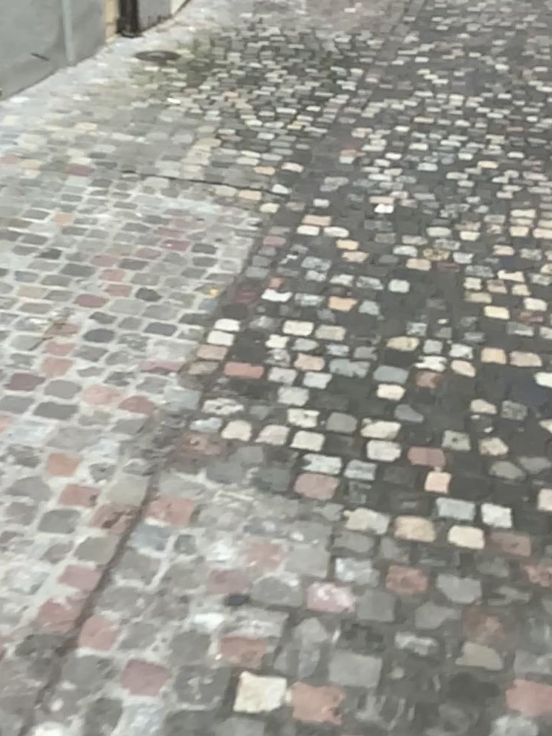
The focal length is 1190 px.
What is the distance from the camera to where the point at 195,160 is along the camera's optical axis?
4.86m

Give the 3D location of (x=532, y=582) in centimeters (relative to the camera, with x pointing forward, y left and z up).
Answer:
(258, -55, -46)

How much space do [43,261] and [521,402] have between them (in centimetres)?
161

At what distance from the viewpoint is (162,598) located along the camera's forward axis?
8.08 ft

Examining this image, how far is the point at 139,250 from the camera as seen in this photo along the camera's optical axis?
4019mm

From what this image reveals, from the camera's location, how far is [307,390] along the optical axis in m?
3.25

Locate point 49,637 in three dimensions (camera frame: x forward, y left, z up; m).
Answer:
(2.34, 0.44, -0.52)

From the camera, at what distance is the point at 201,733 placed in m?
2.14

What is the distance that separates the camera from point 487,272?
158 inches

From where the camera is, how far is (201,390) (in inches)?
127

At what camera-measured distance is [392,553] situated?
2638 mm

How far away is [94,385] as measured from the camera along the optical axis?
3.20 meters

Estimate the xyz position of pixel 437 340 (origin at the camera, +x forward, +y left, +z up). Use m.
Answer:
(3.56, -0.48, 0.08)
